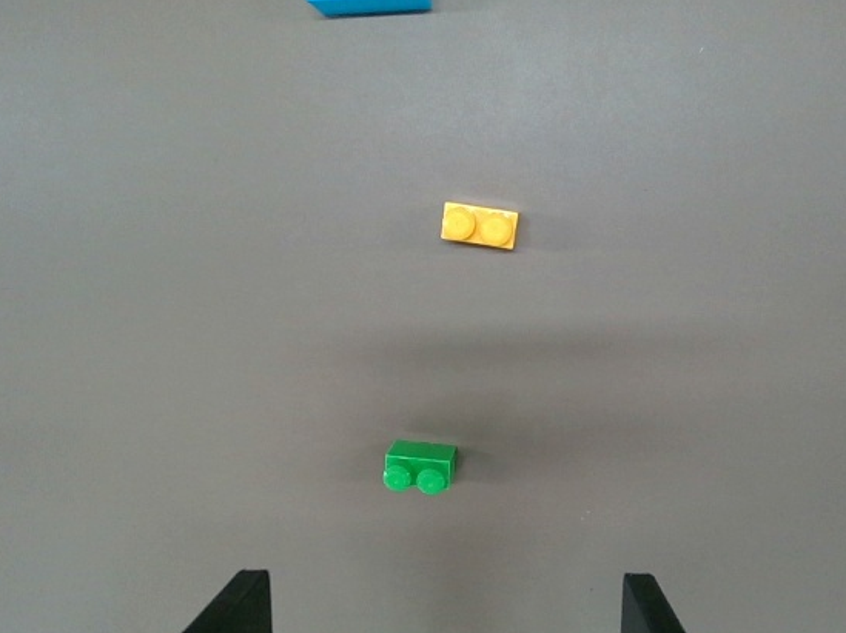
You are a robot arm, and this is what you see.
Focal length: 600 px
(1) How far ahead along the tool axis is the green two-stud brick @ (419, 465) from the TCP?
Solution: Estimated 39.4cm.
(2) how much to nudge the hand left or right for the green two-stud brick @ (419, 465)
Solution: 5.4cm left, approximately.
(3) Quick one: fingertip distance to the yellow block @ (480, 225)?
Solution: It measures 37.6cm.
